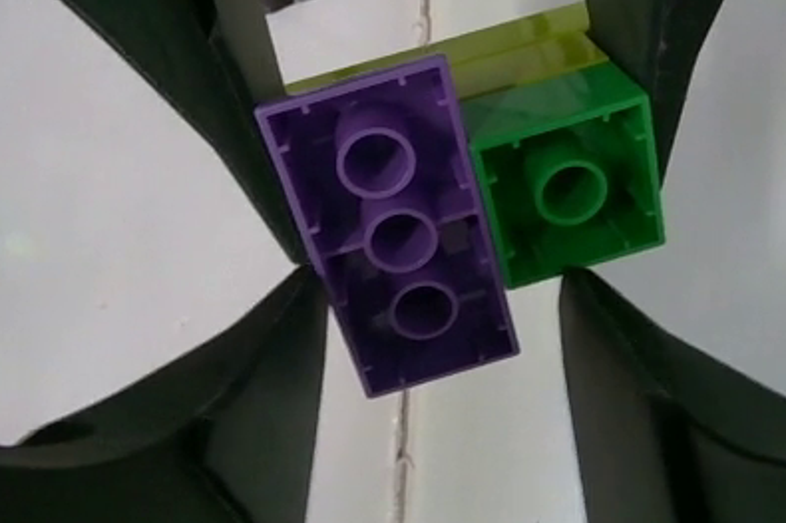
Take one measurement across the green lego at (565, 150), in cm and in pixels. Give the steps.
True span ≈ 3.6 cm
Endpoints: (547, 80), (596, 263)
Span in the image = √((596 − 547)² + (263 − 80)²) = 189 px
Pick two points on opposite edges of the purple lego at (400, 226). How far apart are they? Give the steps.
True span ≈ 3.2 cm
Endpoints: (310, 254), (481, 202)
Span in the image = √((481 − 310)² + (254 − 202)²) = 179 px
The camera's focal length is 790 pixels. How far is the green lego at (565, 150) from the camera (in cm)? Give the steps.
Distance from the camera = focal length × true span / span in the image = 790 × 3.6 / 189 = 15.0 cm
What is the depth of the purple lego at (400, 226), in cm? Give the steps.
Distance from the camera = focal length × true span / span in the image = 790 × 3.2 / 179 = 14.1 cm
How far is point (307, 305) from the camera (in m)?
0.128
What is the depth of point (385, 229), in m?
0.147
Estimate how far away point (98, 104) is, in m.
0.527
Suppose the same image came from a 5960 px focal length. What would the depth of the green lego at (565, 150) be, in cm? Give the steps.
Distance from the camera = focal length × true span / span in the image = 5960 × 3.6 / 189 = 113.5 cm
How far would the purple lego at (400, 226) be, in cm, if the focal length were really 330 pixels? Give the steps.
Distance from the camera = focal length × true span / span in the image = 330 × 3.2 / 179 = 5.9 cm
